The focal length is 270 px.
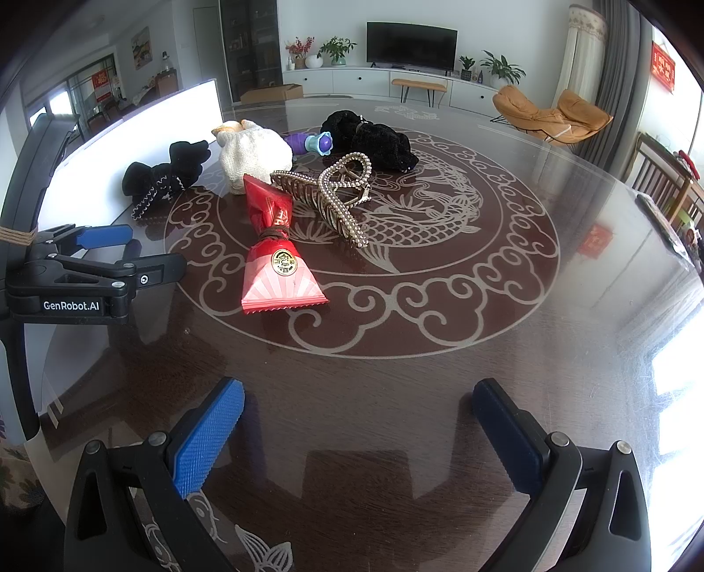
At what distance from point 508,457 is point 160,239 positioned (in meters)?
0.270

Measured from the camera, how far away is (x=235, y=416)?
9.8 centimetres

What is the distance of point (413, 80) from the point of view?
74.08 inches

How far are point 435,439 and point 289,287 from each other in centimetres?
9.8

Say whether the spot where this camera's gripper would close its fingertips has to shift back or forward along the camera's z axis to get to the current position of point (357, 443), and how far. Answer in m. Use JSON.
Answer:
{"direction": "back", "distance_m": 0.026}

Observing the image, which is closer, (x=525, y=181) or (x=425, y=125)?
(x=525, y=181)

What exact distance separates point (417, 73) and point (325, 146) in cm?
263.8

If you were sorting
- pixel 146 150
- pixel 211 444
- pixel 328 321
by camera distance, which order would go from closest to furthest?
pixel 211 444, pixel 328 321, pixel 146 150

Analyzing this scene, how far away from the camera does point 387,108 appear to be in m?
0.399

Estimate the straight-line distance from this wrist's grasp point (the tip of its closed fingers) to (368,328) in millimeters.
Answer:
25

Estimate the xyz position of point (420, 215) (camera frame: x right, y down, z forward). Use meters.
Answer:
(0.048, -0.066, 0.192)

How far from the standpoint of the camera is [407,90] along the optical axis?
1.986m

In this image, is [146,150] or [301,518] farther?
[146,150]

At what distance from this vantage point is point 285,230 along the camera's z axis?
15.6 cm

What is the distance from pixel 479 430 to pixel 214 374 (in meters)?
0.130

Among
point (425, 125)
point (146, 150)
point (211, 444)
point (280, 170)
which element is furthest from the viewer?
point (425, 125)

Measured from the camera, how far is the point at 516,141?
339mm

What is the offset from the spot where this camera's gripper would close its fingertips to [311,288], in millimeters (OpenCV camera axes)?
(-24, -44, 8)

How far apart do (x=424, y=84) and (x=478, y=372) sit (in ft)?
8.637

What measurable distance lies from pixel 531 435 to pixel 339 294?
0.378 feet

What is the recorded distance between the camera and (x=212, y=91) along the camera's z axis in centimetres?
27.1

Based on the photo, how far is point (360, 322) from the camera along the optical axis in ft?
0.454

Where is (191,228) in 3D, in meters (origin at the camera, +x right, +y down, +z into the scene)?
(-0.137, -0.062, 0.190)

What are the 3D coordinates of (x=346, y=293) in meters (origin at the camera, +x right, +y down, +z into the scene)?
(-0.005, -0.005, 0.149)

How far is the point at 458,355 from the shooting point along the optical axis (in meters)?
0.127

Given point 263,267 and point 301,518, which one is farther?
point 263,267

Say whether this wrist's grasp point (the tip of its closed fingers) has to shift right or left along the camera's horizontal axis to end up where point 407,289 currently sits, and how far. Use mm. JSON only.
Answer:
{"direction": "right", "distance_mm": 28}
